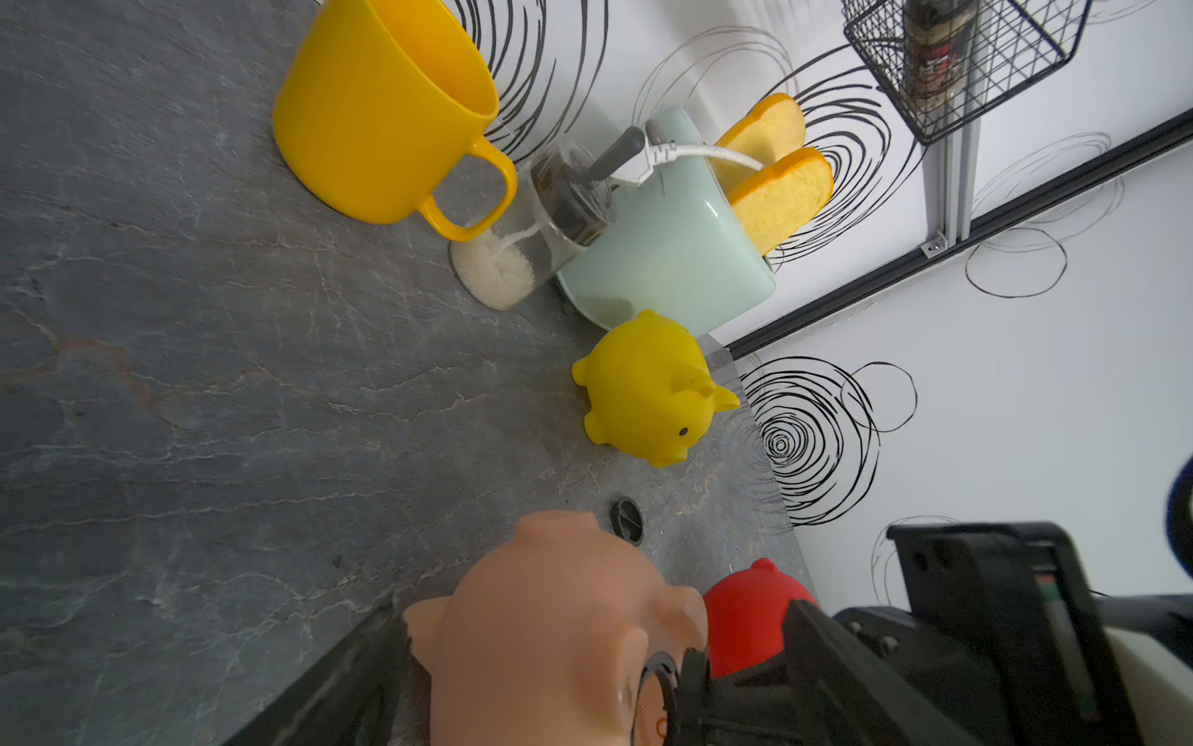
Judging by the image, how wide do you think the yellow piggy bank at (656, 397) is, in cm? Tell me briefly. -> I'd say 11.1 cm.
Which would the camera see as farther away: the yellow piggy bank at (656, 397) or the pale pink piggy bank at (536, 646)? Tell me briefly. -> It's the yellow piggy bank.
